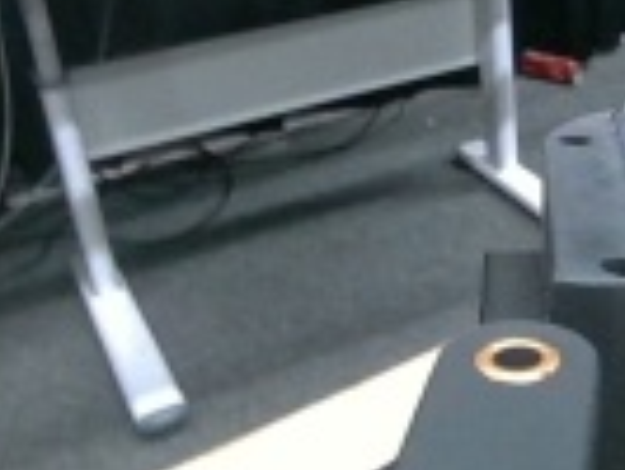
Question: Measure the straight-line distance from pixel (533, 2) to pixel (523, 359).
a. 4.34 m
b. 2.31 m
Answer: b

Question: depth from camera for pixel (77, 195)
a. 0.75 m
b. 1.62 m
c. 0.34 m
d. 3.53 m
Answer: b

Question: If I'm looking through this camera, how far away is pixel (523, 359)?
a. 0.07 m
b. 0.11 m
Answer: a

Question: Camera-to-pixel (486, 157) range?
a. 1.05 m
b. 1.91 m
c. 3.50 m
Answer: b

Question: For my depth test, please say which of pixel (533, 2) and pixel (556, 307) is the farther object.
a. pixel (556, 307)
b. pixel (533, 2)
Answer: b

Question: Out of pixel (458, 86) and pixel (279, 321), which one is the farther away?
a. pixel (279, 321)
b. pixel (458, 86)
Answer: b

